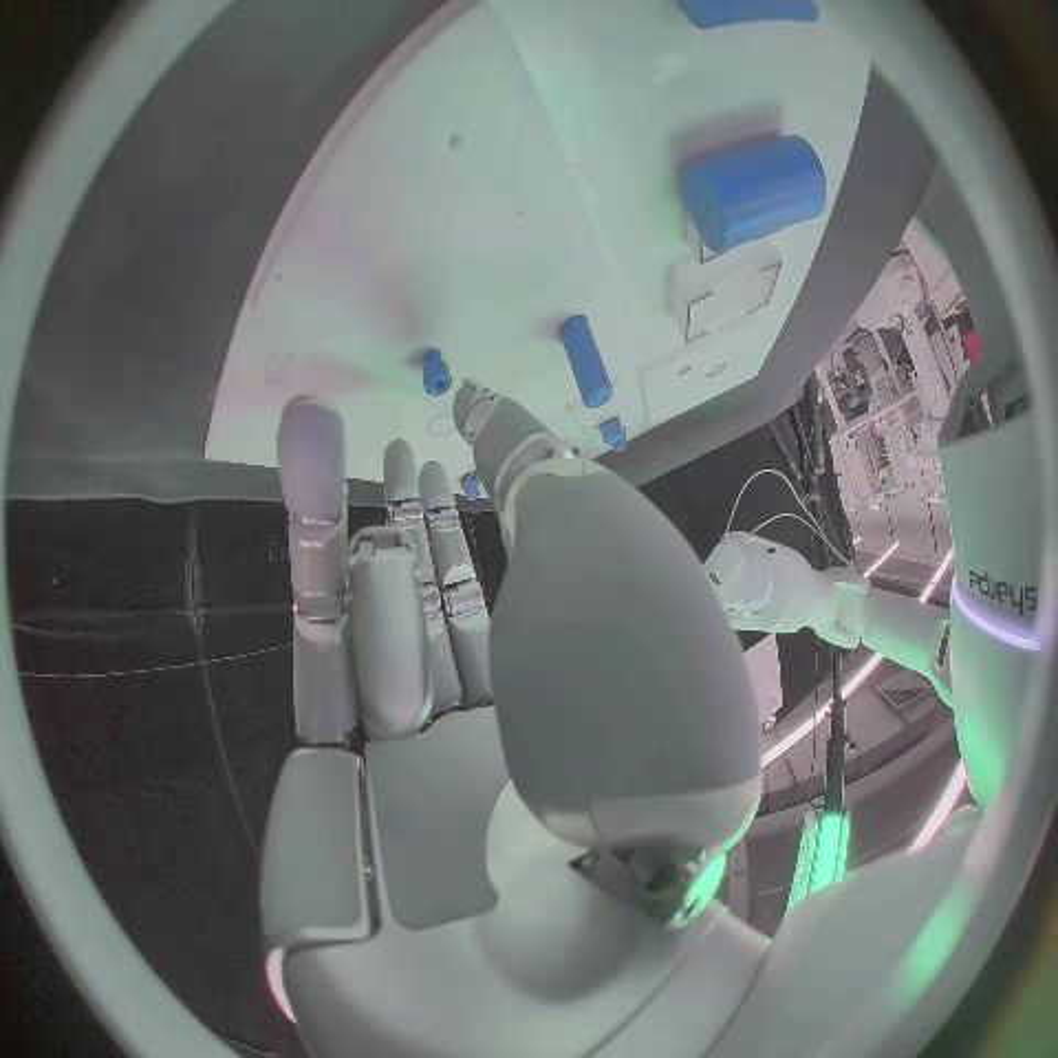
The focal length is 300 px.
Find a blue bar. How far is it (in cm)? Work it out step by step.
Position in the image: (594, 380)
Endpoints: (571, 318), (601, 405)
Size in pixels = √((601 - 571)² + (405 - 318)²) = 92 px
Physical size ≈ 4.3 cm
Depth = focal length × physical size / size in pixels = 300 × 4.3 / 92 = 14.0 cm
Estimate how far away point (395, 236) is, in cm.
8.4
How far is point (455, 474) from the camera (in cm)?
29.9
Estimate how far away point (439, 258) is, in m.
0.099
